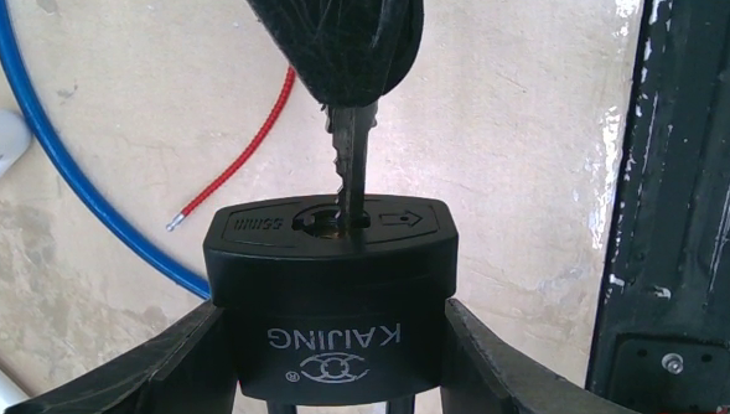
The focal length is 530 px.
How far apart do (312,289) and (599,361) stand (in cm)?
32.0

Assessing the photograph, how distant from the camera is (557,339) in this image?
37.0 centimetres

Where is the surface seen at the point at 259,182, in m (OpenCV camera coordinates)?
(-0.072, -0.016, 0.367)

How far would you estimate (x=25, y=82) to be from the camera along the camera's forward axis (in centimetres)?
36.7

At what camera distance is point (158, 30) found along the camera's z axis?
344mm

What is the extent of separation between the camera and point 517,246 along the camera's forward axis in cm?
35.3

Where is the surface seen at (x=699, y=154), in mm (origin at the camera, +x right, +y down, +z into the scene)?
(198, -31, 312)

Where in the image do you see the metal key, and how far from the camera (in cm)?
(351,155), 11.1 cm

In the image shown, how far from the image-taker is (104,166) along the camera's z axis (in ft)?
1.256

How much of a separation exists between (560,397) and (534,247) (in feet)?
0.937

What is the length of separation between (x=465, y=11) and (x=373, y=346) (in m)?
0.245

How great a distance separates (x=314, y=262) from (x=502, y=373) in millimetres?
44

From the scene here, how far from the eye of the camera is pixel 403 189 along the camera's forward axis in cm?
35.2

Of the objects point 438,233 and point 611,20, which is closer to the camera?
point 438,233

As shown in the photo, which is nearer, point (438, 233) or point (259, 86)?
point (438, 233)

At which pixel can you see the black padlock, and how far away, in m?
(331, 300), 0.116 m

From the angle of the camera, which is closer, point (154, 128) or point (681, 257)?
point (681, 257)

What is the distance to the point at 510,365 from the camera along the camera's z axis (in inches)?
3.61

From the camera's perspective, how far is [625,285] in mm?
346
